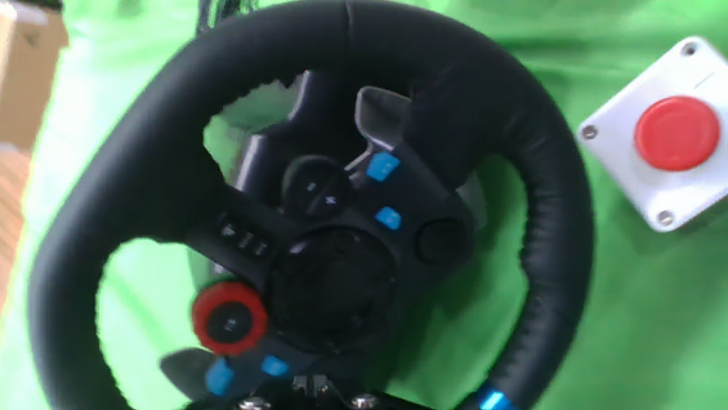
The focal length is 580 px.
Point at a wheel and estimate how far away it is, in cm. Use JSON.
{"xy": [97, 194], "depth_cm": 22.9}
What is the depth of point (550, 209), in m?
0.29
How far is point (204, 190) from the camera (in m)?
0.25
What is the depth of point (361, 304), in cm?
29.9
